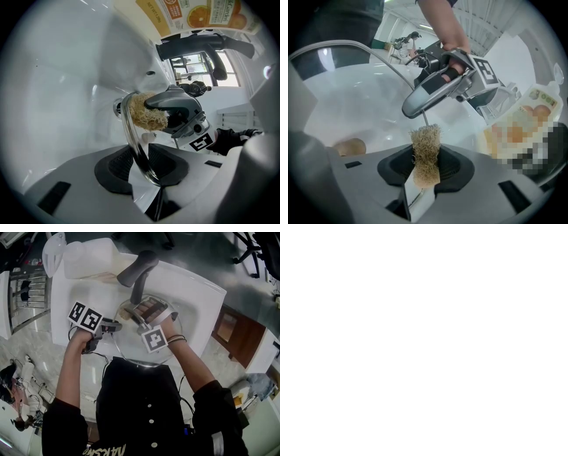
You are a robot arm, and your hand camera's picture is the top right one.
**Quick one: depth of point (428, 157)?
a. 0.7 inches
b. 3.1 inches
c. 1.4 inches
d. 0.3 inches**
b

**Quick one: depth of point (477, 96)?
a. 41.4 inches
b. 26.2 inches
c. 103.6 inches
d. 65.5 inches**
a

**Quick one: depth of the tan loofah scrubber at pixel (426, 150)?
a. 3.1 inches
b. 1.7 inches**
a

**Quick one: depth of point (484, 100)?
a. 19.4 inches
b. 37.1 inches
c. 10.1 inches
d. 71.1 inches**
b

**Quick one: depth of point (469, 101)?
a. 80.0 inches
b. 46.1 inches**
b

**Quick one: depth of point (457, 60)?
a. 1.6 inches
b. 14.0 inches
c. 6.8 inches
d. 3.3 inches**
d

